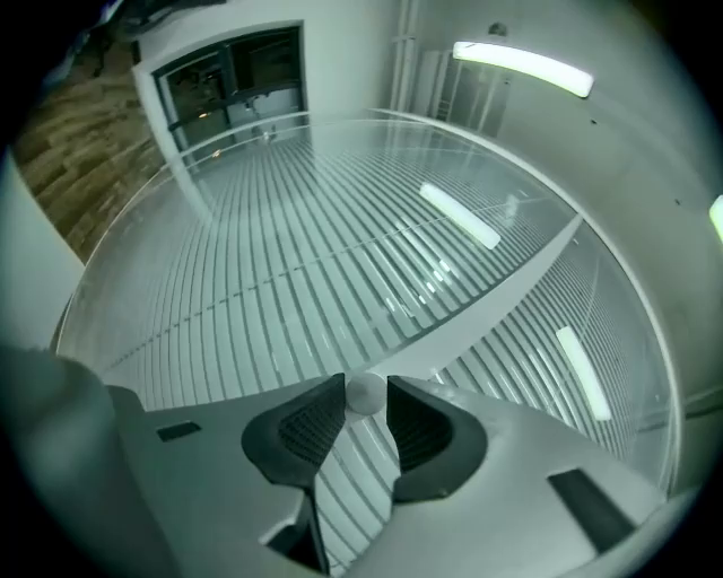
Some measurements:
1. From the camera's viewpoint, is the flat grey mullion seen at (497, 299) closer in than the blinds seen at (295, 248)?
Yes.
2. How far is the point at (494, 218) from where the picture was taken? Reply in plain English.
Estimated at 31.9 centimeters.
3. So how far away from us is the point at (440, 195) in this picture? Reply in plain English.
Around 34.4 centimeters.
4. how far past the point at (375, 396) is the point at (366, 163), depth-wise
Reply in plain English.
About 31.2 centimeters further away.
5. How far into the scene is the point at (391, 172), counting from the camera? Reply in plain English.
Somewhere near 39.5 centimeters.
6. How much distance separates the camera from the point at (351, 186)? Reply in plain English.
That's 34.4 centimeters.
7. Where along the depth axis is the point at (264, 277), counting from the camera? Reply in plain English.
Roughly 21.9 centimeters.
